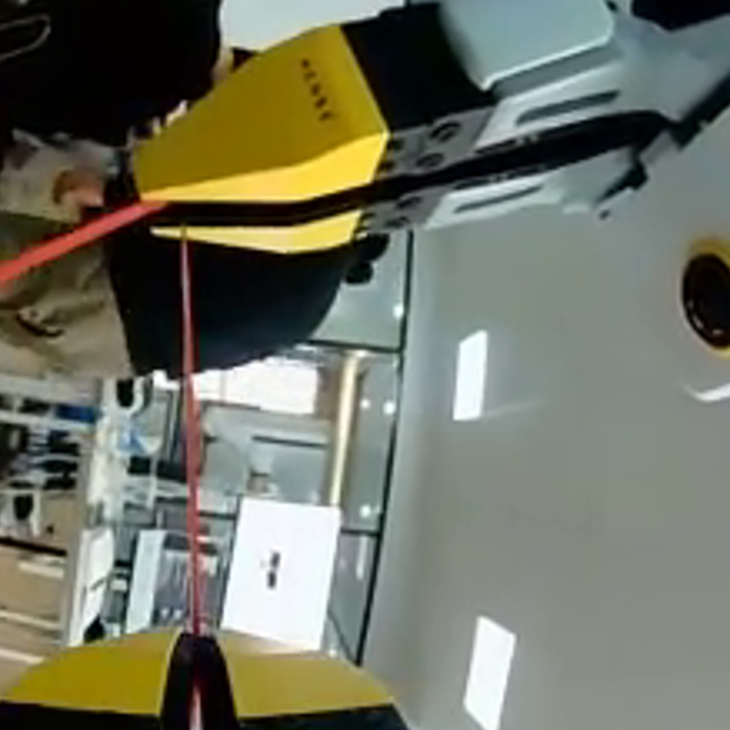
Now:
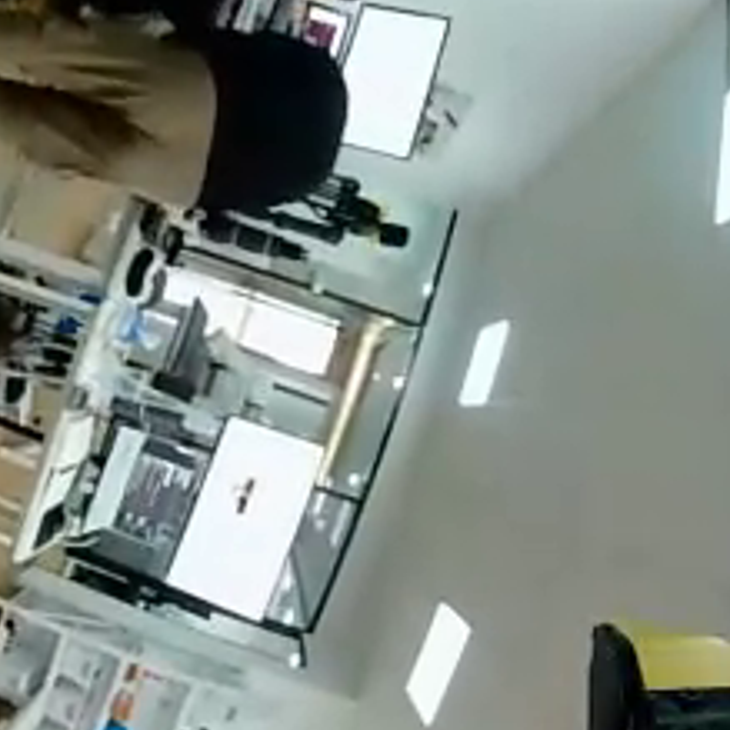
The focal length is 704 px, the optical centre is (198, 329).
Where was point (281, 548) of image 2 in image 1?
[319, 611]
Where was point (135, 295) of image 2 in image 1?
[127, 406]
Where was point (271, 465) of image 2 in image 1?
[292, 535]
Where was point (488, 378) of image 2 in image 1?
[478, 390]
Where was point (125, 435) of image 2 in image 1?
[145, 537]
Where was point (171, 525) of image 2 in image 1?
[207, 612]
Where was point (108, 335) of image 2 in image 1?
[110, 448]
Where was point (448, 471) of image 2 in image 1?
[458, 488]
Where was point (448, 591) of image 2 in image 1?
[485, 605]
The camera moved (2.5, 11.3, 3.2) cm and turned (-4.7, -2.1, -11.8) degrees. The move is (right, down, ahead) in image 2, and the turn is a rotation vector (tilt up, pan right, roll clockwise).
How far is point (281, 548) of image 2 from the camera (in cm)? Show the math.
Match in image 1: (319, 611)
Lens distortion: too large to triangulate
Depth ≈ 218.3 cm
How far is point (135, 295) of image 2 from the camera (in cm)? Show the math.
Match in image 1: (127, 406)
Lens distortion: small
With the camera's turn undone = (127, 406) rotated by (4.7, 2.1, 11.8) degrees = (145, 335)
Disparity in y = 335 - 295 = 40 px
Pixels from centre = 335 - 329 = 6 px
Depth = (focal length * move down - pixels from centre * move ahead) / disparity = (704 * 11.3 - 6 * 3.2) / 40 = (7955.2 - 19.2) / 40 = 7936 / 40 = 198.4 cm
